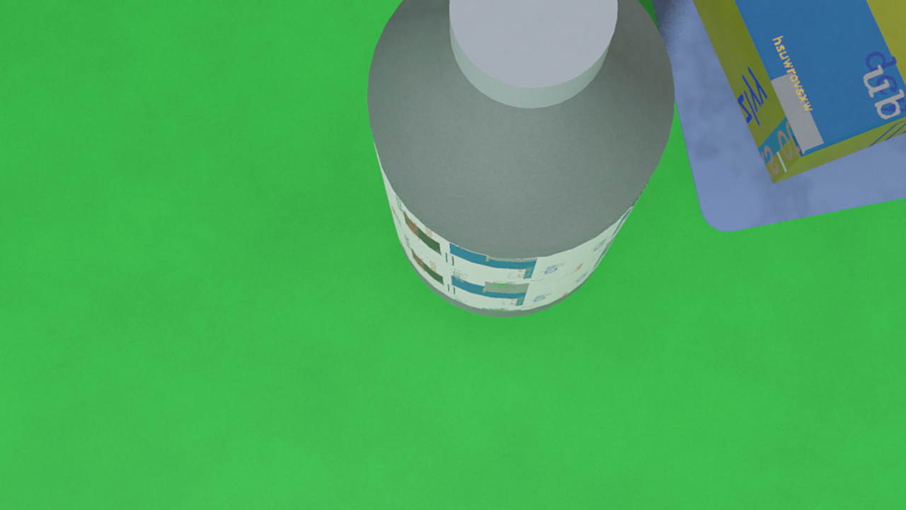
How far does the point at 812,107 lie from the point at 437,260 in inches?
4.66

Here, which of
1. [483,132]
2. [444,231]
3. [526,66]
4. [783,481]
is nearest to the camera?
[526,66]

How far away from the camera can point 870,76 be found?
0.383 m

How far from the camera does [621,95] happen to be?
273 mm

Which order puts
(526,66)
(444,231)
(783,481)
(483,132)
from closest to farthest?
1. (526,66)
2. (483,132)
3. (444,231)
4. (783,481)

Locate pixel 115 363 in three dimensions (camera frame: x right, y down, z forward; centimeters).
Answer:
(-10.1, 3.2, 41.1)

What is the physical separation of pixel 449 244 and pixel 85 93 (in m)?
0.168

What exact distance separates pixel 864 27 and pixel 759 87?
0.033 metres

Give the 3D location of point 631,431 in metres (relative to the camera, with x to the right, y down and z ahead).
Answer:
(0.053, 0.052, 0.406)

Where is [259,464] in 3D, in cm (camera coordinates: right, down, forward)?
(-5.7, 6.2, 40.5)

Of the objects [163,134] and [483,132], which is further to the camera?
[163,134]

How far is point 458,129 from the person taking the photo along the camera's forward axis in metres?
0.271

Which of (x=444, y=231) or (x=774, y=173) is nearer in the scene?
(x=444, y=231)

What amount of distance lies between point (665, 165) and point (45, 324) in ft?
0.640

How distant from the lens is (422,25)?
0.917 ft

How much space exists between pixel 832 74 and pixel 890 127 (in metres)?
0.027

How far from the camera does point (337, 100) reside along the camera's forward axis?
42.4 cm

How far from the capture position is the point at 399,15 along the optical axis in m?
0.295

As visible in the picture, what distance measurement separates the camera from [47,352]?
0.411 meters

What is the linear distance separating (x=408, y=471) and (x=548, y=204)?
5.82 inches

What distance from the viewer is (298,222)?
0.418m

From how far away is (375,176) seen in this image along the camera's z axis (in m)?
0.420
